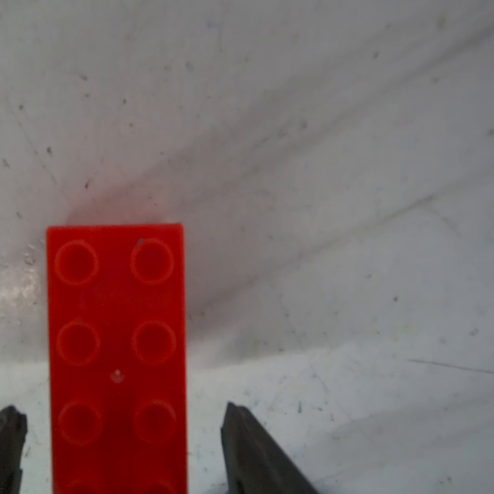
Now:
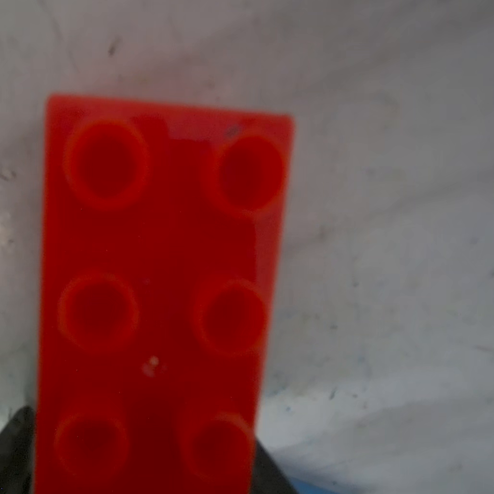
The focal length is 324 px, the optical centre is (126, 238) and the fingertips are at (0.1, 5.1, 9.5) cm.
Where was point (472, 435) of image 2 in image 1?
[445, 445]
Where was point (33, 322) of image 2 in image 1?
[47, 354]
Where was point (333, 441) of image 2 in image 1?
[315, 454]
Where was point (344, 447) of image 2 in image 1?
[328, 460]
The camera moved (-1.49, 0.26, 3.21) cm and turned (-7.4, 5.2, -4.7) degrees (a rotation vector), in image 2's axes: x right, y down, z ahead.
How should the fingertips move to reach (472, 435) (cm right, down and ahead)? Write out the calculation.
Same point in image 1: (445, 445)
Lens distortion: small
With the camera's turn undone = (445, 445) rotated by (7.4, -5.2, 4.7) degrees = (359, 398)
Parallax in x = 359 − 472 = -113 px
Pixels from centre = 359 − 126 = 233 px
Depth = (focal length × move right − pixels from centre × move ahead) ÷ parallax = (324 × (-1.49) − 233 × 3.21) ÷ (-113) = (-482.76 − 747.93) ÷ (-113) = -1230.69 ÷ (-113) = 10.9 cm
Right of the camera ≈ 11.7 cm
Down from the camera ≈ 6.2 cm
Offset = (right, down, depth) − fingertips = (11.7, 6.2, 10.9) − (0.1, 5.1, 9.5) = (11.6, 1.1, 1.4) cm
Would closing now pinch that exact spot? no
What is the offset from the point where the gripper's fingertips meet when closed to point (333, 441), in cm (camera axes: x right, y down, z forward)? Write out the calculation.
Same point in image 1: (315, 454)
Lens distortion: small
With the camera's turn undone = (315, 454) rotated by (7.4, -5.2, 4.7) degrees = (251, 402)
Parallax in x = 251 − 333 = -82 px
Pixels from centre = 251 − 126 = 125 px
Depth = (focal length × move right − pixels from centre × move ahead) ÷ parallax = (324 × (-1.49) − 125 × 3.21) ÷ (-82) = (-482.76 − 401.25) ÷ (-82) = -884.01 ÷ (-82) = 10.8 cm
Right of the camera ≈ 6.9 cm
Down from the camera ≈ 6.3 cm
Offset = (right, down, depth) − fingertips = (6.9, 6.3, 10.8) − (0.1, 5.1, 9.5) = (6.8, 1.2, 1.3) cm
Would closing now pinch that exact spot? no
